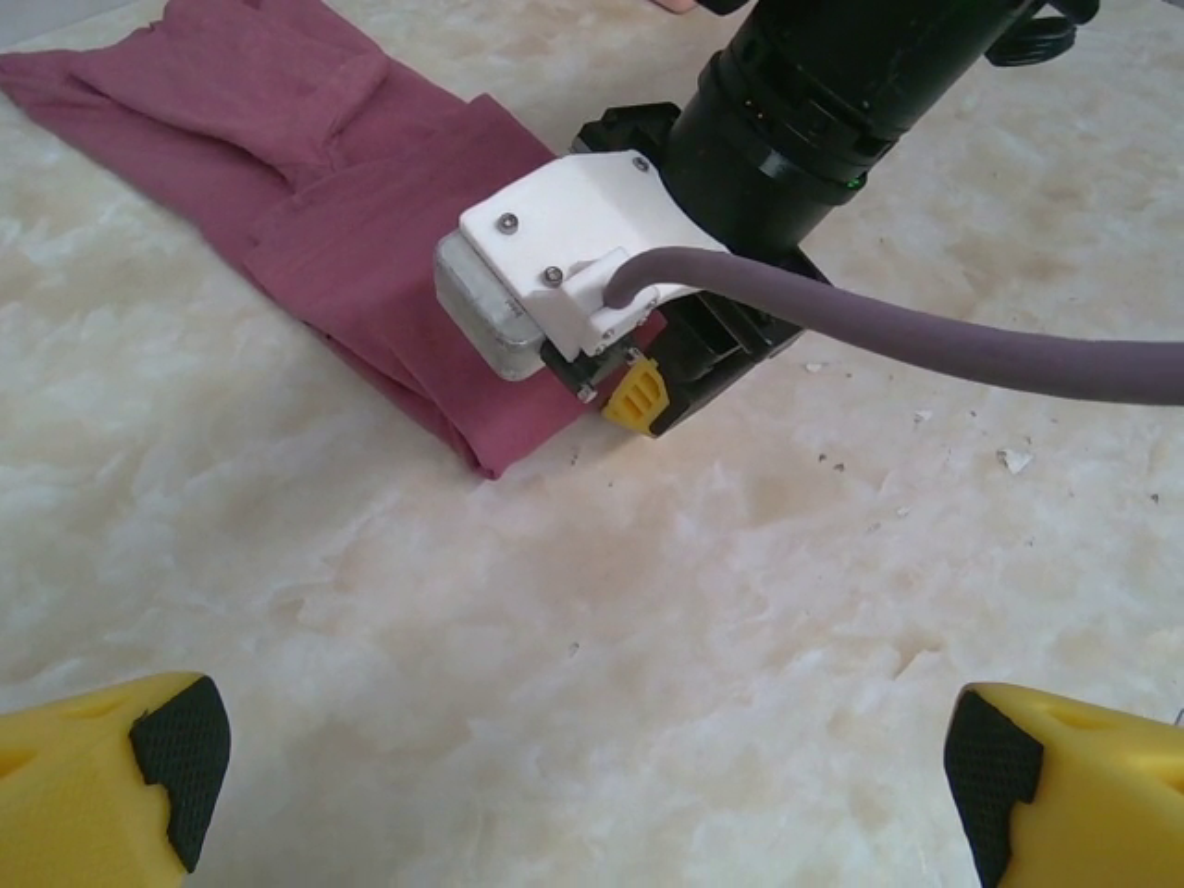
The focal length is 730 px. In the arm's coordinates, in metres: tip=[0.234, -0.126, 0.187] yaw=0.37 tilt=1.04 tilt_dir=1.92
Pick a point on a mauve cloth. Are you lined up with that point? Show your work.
Mauve cloth: at (261, 119)
Spot straight below the gripper: (561, 843)
Offset right in the picture ≈ -0.173 m
Offset up in the picture ≈ 0.347 m
Picture right, in the arm's axes = (cos(yaw), sin(yaw)) = (cos(0.37), sin(0.37)) = (0.932, 0.362)
Picture up, in the arm's axes = (-sin(yaw), cos(yaw)) = (-0.362, 0.932)
Move = offset right × picture right + offset up × picture up = -0.173 × (0.932, 0.362) + 0.347 × (-0.362, 0.932) = (-0.287, 0.261) m
Goal = tip + move = (0.234, -0.126) + (-0.287, 0.261) = (-0.053, 0.135) m
Distance to move = √((-0.287)² + 0.261²) = 0.388 m
Lined up (within 0.02 m)? 0.388 ≥ 0.02, so no
